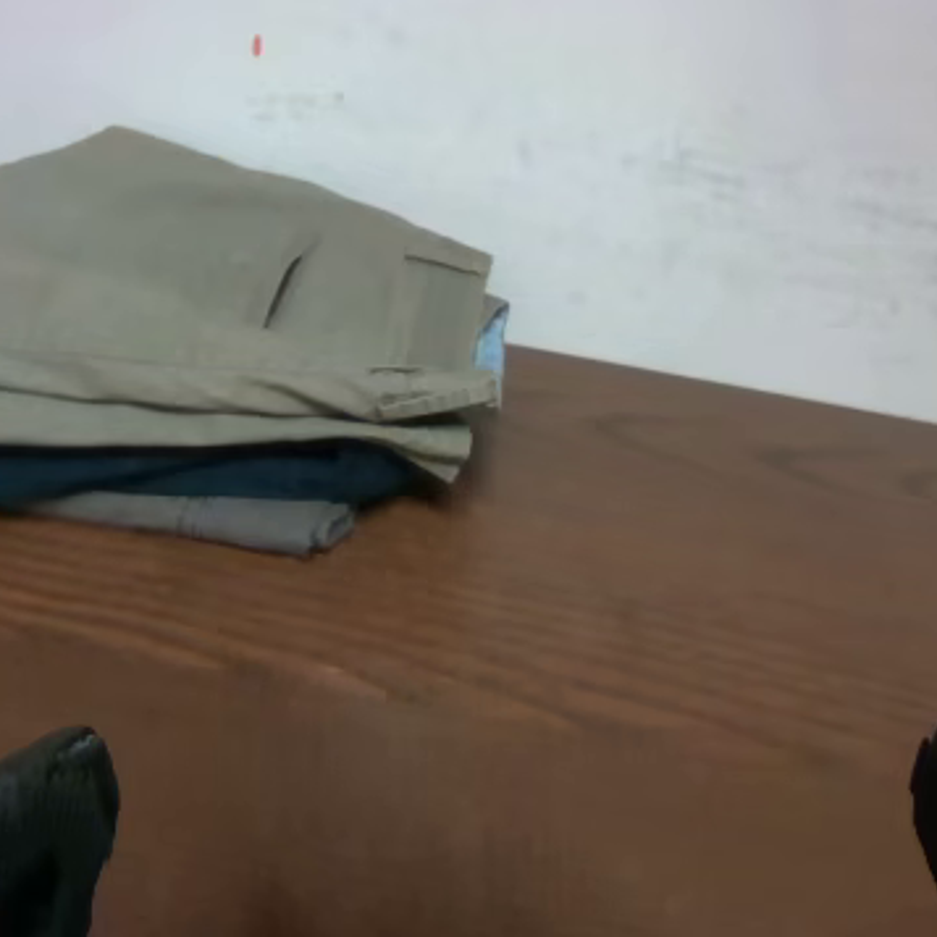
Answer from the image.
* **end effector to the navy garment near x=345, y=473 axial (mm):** 265
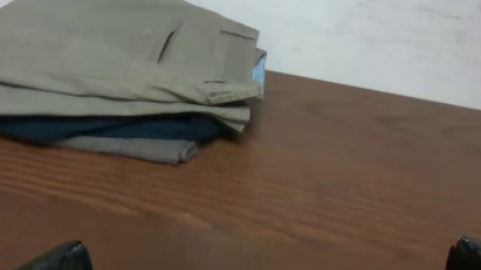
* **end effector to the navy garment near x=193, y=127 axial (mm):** 265
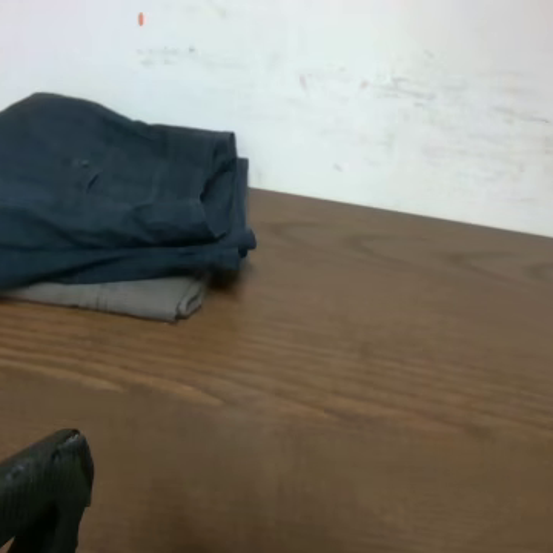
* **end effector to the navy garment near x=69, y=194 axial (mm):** 336
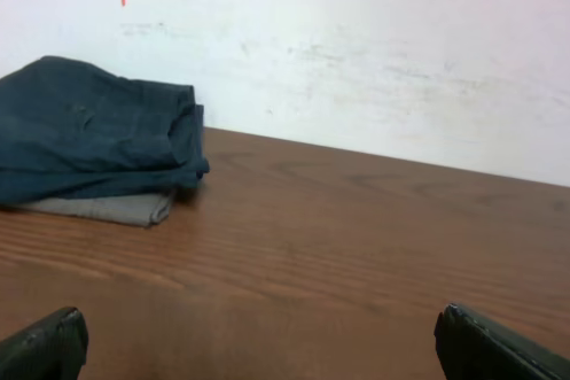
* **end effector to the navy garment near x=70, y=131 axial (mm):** 337
